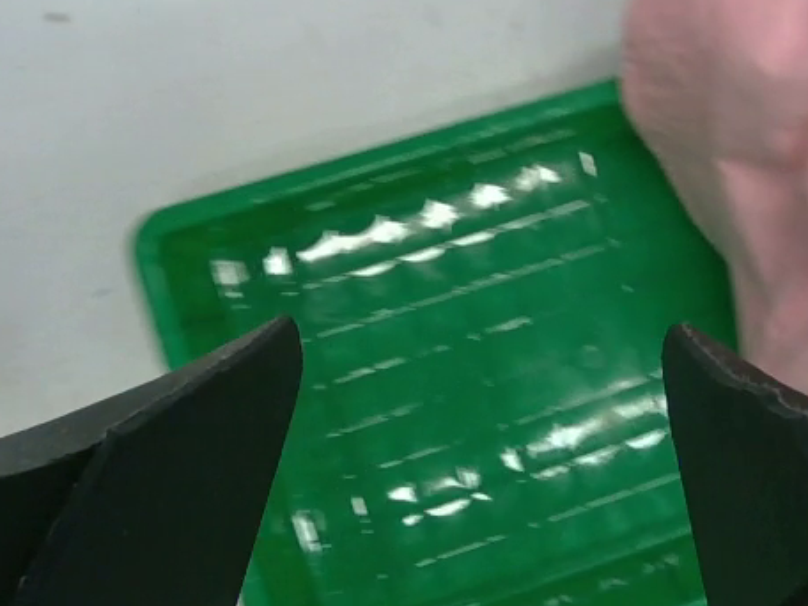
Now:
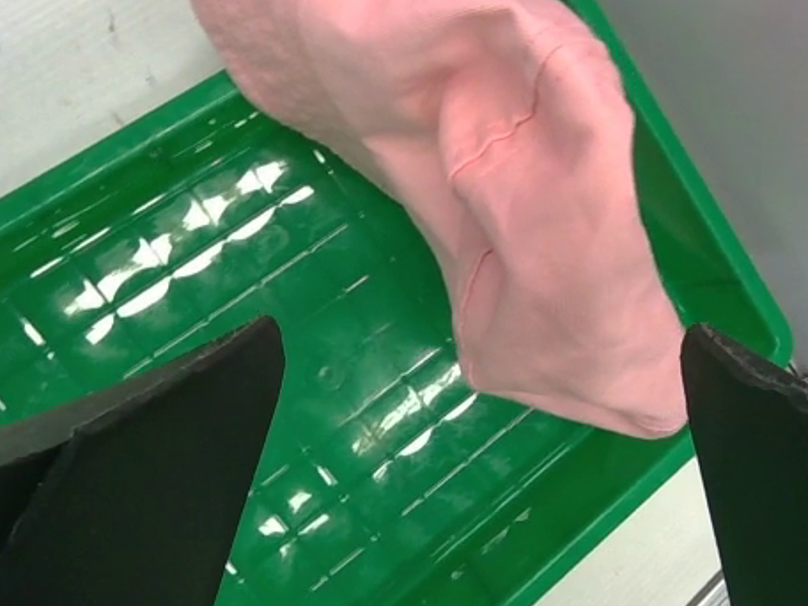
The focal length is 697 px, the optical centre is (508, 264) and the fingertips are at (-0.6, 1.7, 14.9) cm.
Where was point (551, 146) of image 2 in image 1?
out of view
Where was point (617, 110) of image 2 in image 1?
out of view
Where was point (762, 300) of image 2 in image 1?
out of view
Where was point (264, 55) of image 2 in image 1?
[664, 74]
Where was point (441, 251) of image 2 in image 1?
[746, 270]
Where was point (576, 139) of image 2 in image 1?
out of view
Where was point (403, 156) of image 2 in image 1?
[747, 181]
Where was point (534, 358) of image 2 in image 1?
out of view
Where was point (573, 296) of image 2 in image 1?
out of view
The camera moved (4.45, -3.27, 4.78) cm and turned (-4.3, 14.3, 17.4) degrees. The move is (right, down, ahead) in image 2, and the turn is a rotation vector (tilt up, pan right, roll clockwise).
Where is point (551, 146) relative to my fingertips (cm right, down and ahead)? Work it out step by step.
Match in image 1: out of view, so can't triangulate
Depth by eye ≈ 16.8 cm
Right of the camera = (x - centre x) · depth / focal length = (551 - 508) · 16.8 / 697 = 1.0 cm
Down from the camera = (y - centre y) · depth / focal length = (146 - 264) · 16.8 / 697 = -2.8 cm
Offset = (right, down, depth) - fingertips = (1.0, -2.8, 16.8) - (-0.6, 1.7, 14.9) = (1.6, -4.5, 1.9) cm
Is that point where the fingertips would close? no
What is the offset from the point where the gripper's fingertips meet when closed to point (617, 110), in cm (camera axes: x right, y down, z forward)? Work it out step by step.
Match in image 1: out of view, so can't triangulate
Depth by eye ≈ 15.8 cm
Right of the camera = (x - centre x) · depth / focal length = (617 - 508) · 15.8 / 697 = 2.5 cm
Down from the camera = (y - centre y) · depth / focal length = (110 - 264) · 15.8 / 697 = -3.5 cm
Offset = (right, down, depth) - fingertips = (2.5, -3.5, 15.8) - (-0.6, 1.7, 14.9) = (3.1, -5.2, 0.9) cm
Is that point where the fingertips would close? no
